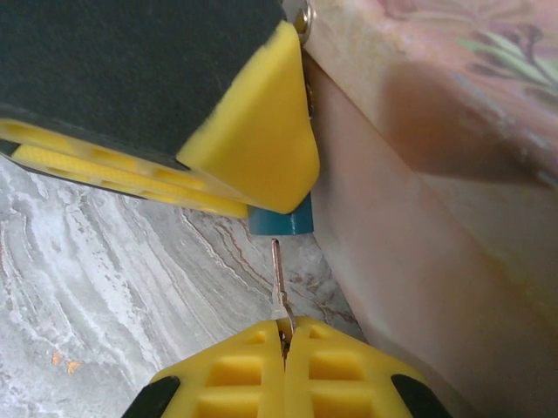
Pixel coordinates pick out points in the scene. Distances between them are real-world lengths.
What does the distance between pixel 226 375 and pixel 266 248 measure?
8.5 cm

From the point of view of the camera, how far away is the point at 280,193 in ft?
0.26

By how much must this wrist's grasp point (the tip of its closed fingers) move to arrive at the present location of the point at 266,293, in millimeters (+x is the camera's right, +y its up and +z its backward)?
(-7, -1, -53)

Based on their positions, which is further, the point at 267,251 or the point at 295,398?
the point at 267,251

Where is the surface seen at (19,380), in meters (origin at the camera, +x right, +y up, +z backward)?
(-0.097, -0.064, -0.126)

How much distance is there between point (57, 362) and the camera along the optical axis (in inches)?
5.10

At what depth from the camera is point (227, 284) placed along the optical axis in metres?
0.15

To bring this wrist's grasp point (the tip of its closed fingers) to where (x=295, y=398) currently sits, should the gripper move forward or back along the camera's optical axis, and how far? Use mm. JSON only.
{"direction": "back", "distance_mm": 36}

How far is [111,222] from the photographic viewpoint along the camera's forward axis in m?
0.16

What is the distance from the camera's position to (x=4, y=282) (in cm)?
14.2

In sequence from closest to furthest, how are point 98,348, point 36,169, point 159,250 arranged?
point 36,169
point 98,348
point 159,250

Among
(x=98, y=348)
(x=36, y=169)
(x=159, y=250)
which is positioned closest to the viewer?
(x=36, y=169)

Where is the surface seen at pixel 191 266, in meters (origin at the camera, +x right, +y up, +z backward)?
(-0.039, -0.025, -0.150)

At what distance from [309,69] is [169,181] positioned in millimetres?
51

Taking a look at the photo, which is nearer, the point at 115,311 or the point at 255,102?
the point at 255,102

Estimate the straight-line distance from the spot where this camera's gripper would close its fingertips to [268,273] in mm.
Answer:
58

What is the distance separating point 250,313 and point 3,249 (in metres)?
0.11

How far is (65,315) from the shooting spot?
0.14m

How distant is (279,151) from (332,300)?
94 mm

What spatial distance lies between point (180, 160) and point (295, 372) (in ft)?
0.15

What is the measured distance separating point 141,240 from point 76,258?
0.03m

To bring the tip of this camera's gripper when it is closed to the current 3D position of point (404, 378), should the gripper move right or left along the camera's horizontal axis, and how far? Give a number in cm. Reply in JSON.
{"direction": "right", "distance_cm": 2.2}

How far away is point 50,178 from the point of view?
0.548 feet

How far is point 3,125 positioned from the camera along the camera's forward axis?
2.00 inches

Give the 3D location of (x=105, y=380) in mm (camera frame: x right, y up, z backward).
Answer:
(-66, -65, -128)

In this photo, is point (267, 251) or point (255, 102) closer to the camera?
point (255, 102)

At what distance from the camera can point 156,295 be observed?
14.4 cm
